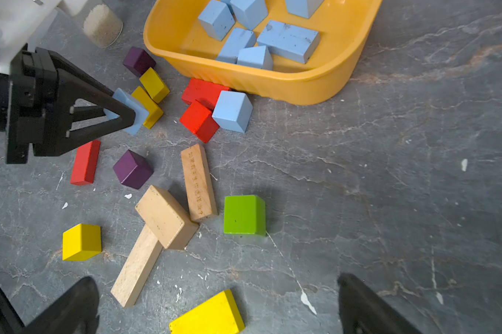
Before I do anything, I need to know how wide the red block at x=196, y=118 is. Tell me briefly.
0.039 m, roughly.

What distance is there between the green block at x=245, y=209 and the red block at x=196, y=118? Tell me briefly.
Straight line: 0.107 m.

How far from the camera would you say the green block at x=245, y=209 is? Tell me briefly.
That's 0.209 m.

